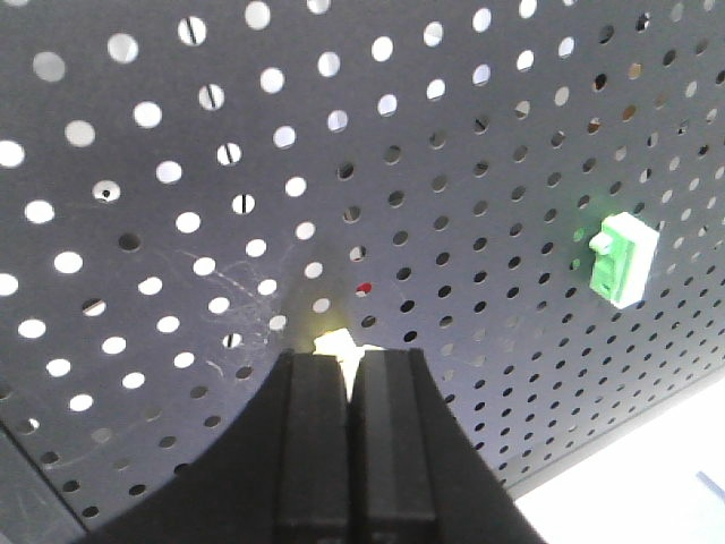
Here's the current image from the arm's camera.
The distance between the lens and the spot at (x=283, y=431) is 8.5 cm.
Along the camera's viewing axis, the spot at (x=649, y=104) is 20.6 cm out.
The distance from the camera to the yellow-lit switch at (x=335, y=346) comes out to 19.8 cm.
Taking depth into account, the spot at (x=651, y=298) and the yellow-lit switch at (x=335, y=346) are 17.5 cm apart.
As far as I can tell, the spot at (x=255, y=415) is 8.9 cm from the camera.
